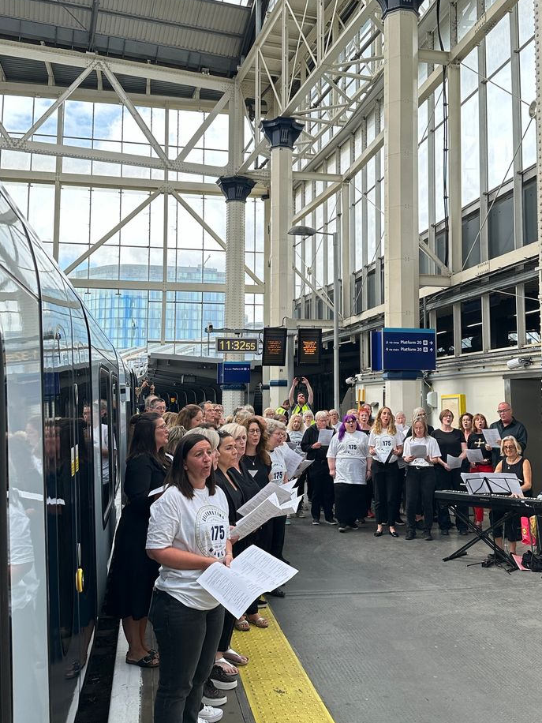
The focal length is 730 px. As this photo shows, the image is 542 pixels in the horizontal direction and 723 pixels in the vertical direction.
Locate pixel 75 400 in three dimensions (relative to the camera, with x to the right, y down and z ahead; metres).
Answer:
(-1.18, 0.23, 4.50)

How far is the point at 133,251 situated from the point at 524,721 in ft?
105

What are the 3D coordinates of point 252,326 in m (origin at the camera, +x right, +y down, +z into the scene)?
(-0.96, -1.83, 37.70)

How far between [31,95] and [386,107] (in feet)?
77.0

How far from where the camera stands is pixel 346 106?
71.2 feet

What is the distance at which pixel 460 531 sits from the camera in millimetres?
10676

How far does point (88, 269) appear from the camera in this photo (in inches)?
1357

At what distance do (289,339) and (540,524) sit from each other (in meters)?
13.4

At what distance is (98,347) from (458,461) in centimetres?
561

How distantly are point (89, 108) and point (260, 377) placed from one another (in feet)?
50.7

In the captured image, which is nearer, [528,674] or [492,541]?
[528,674]

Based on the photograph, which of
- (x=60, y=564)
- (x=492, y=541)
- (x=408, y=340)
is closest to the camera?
(x=60, y=564)

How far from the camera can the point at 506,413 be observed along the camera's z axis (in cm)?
1005

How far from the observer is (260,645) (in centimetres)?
603

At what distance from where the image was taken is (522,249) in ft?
40.4

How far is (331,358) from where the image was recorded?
1029 inches

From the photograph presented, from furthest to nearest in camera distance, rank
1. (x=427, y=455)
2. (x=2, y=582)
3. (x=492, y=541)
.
(x=427, y=455)
(x=492, y=541)
(x=2, y=582)

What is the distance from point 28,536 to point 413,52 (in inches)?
571

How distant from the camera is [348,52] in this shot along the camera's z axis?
960 inches

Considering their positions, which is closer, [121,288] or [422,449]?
[422,449]

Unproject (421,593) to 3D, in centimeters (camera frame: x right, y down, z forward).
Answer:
(151, 231, 740)

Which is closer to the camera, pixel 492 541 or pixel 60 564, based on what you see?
pixel 60 564

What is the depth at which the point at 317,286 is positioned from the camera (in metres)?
27.5
